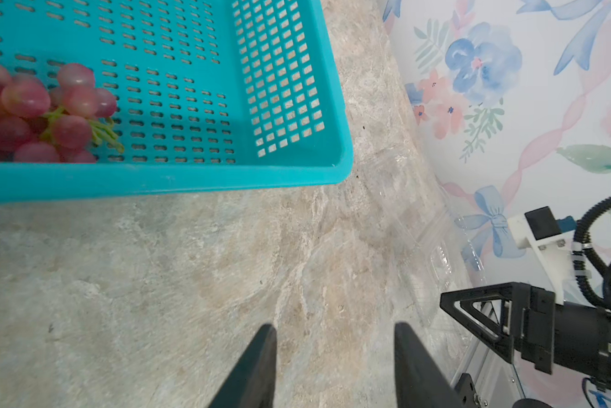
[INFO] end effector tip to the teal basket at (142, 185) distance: 102 mm
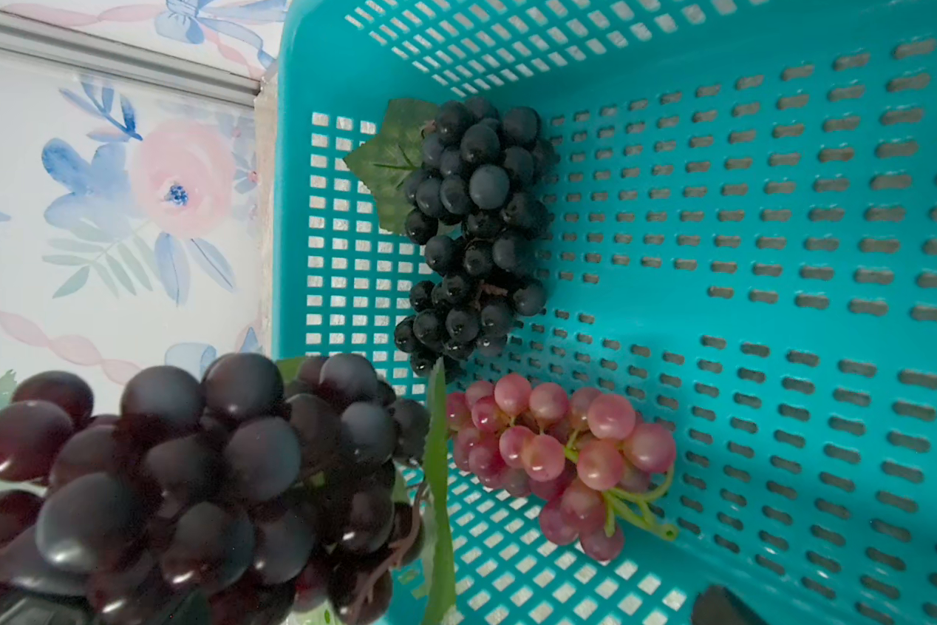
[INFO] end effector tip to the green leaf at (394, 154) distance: 243 mm
